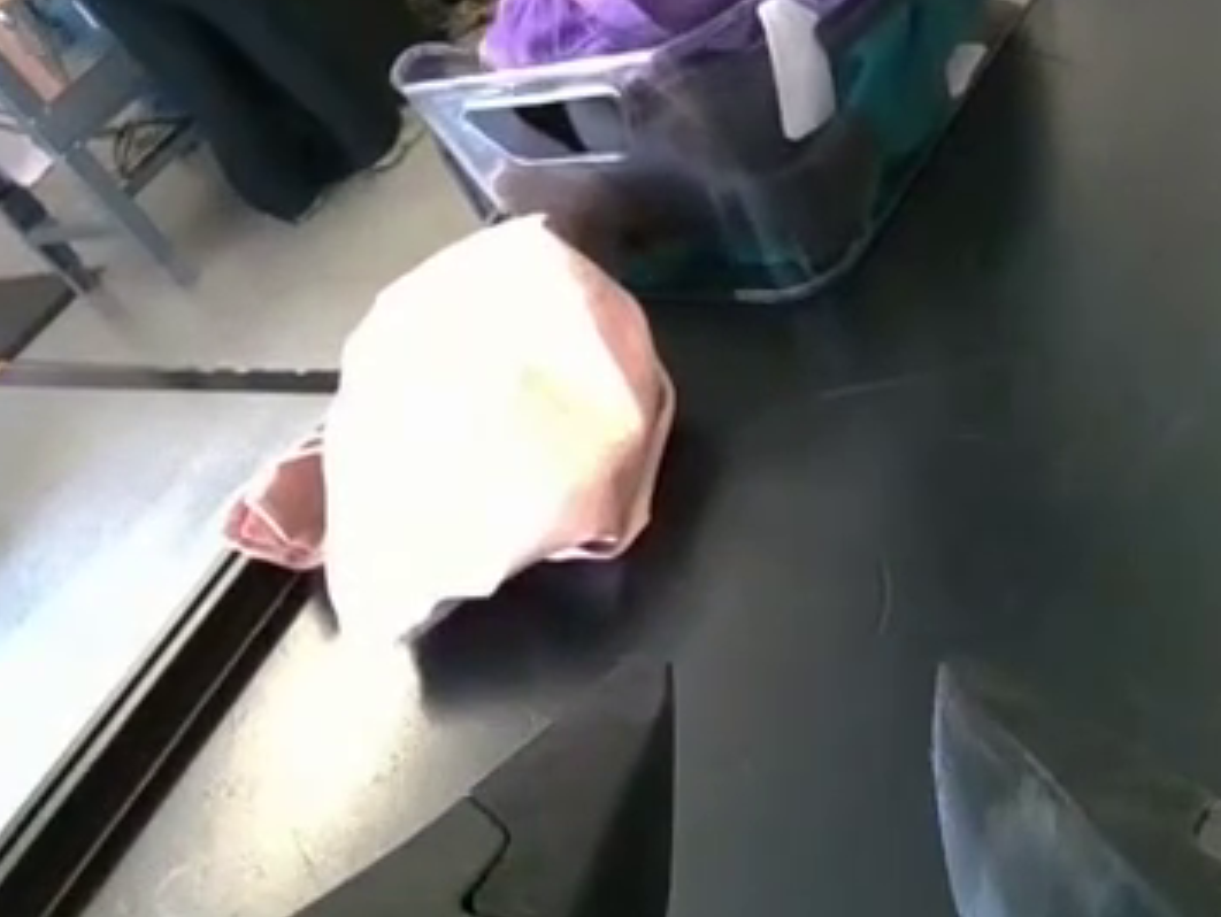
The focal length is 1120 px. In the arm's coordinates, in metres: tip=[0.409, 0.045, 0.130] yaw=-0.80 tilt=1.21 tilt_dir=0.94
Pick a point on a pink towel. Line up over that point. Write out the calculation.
Pink towel: at (481, 425)
Going straight down, the gripper lands: below the picture
Gap right in the picture ≈ -0.125 m
Gap up in the picture ≈ 0.205 m
Picture right, in the arm's axes = (cos(yaw), sin(yaw)) = (cos(-0.80), sin(-0.80)) = (0.697, -0.717)
Picture up, in the arm's axes = (-sin(yaw), cos(yaw)) = (0.717, 0.697)
Move = gap right * picture right + gap up * picture up = -0.125 * (0.697, -0.717) + 0.205 * (0.717, 0.697) = (0.060, 0.233) m
Goal = tip + move = (0.409, 0.045) + (0.060, 0.233) = (0.469, 0.278) m
Distance to move = sqrt(0.060^2 + 0.233^2) = 0.241 m
Already lined up (within 0.02 m)? 0.241 >= 0.02, so no
